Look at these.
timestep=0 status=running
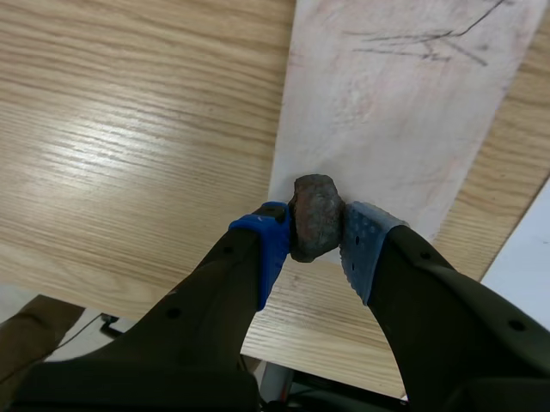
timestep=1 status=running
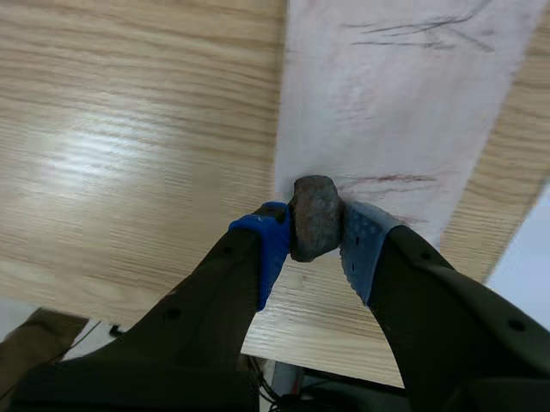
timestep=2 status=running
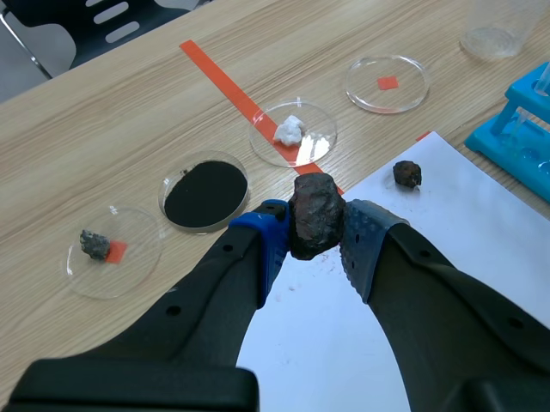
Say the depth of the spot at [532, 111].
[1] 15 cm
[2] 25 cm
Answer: [2]
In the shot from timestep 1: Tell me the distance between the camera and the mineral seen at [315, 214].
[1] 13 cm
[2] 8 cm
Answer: [1]
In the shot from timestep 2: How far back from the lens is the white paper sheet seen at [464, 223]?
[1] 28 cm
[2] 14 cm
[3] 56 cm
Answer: [1]
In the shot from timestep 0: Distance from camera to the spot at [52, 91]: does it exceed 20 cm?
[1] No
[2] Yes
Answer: [1]
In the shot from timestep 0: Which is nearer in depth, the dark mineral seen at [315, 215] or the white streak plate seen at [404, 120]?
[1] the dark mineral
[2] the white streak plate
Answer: [2]
